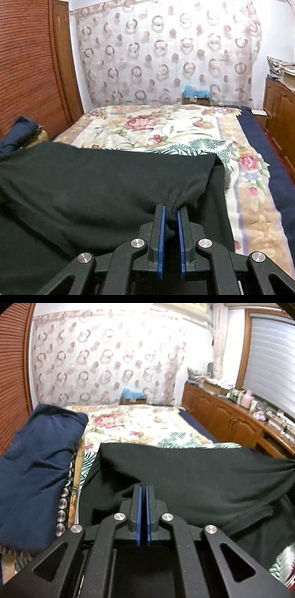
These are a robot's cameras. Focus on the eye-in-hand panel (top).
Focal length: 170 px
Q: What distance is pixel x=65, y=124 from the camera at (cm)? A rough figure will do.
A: 137 centimetres
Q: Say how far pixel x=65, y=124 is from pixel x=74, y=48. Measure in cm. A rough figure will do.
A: 128 centimetres
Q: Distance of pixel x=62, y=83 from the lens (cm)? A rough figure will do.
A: 130 centimetres
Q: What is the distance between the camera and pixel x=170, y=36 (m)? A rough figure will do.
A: 1.76 metres
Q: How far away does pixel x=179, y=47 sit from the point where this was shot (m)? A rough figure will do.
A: 1.81 metres
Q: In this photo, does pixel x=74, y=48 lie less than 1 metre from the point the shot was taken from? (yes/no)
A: no
